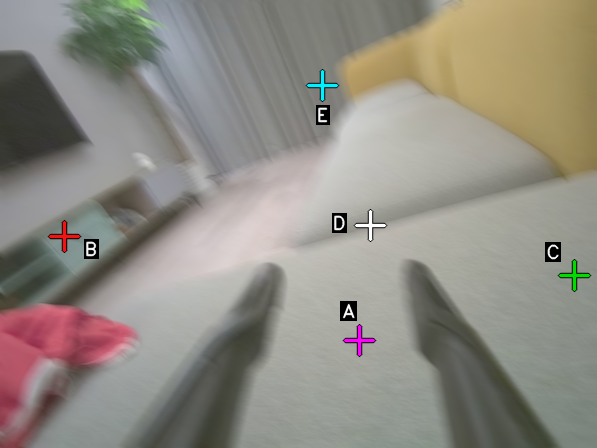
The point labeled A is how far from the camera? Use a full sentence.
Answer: The distance from the camera to the point labeled A comes out to 27.2 cm.
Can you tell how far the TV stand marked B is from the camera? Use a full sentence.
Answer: From the viewpoint of this photo, the TV stand marked B is 211.5 cm away.
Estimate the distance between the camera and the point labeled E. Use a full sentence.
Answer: The point labeled E appears at a camera distance of 361.9 cm.
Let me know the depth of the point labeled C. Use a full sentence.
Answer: The camera sees the point labeled C at a depth of 22.8 cm.
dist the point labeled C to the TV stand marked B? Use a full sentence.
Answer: The segment joining the point labeled C and the TV stand marked B has a length of 255.2 cm.
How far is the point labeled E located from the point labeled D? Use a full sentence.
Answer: The point labeled E and the point labeled D are 338.6 cm apart.
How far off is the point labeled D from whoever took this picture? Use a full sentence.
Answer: The estimated depth of the point labeled D from the camera is 62.4 cm.
